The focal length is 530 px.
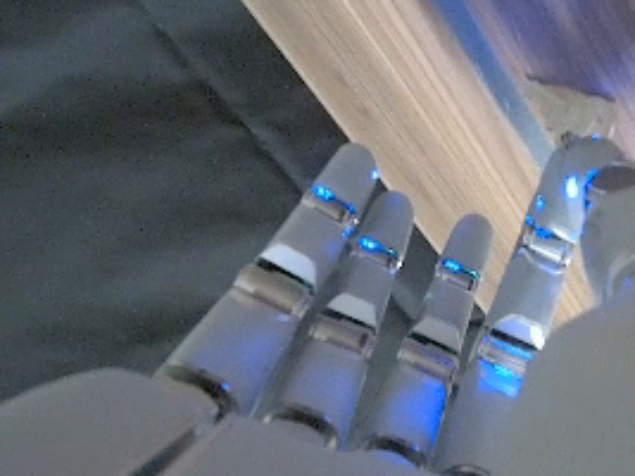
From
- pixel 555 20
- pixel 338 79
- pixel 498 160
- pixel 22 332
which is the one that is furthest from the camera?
pixel 22 332

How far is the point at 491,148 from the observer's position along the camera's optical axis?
0.229 metres

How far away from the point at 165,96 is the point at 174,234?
9.0cm

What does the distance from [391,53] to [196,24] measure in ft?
0.739

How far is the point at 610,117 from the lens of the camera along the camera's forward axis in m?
0.144

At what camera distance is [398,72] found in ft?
0.872

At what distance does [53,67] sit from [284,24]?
0.526 ft

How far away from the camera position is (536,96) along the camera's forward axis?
0.173 meters

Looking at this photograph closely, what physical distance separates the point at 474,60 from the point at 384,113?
0.416ft

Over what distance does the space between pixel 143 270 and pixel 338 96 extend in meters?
0.185

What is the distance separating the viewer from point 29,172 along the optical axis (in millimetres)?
437

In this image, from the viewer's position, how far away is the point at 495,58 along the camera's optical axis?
18.1 centimetres

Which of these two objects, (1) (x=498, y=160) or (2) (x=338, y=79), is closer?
(1) (x=498, y=160)

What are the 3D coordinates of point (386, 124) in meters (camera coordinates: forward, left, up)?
(0.332, -0.044, 0.062)

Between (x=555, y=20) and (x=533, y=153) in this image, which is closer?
(x=555, y=20)

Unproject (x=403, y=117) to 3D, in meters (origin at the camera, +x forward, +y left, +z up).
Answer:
(0.300, -0.049, 0.061)

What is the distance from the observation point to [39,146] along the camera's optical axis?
17.21 inches

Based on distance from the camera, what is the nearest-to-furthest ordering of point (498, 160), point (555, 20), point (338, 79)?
point (555, 20)
point (498, 160)
point (338, 79)

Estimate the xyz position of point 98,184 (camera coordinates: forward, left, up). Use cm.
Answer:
(44.1, 14.2, 3.0)

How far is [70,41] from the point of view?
1.439ft

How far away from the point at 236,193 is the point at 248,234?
0.095 feet

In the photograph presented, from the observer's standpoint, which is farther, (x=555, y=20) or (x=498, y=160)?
(x=498, y=160)

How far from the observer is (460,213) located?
0.324 m
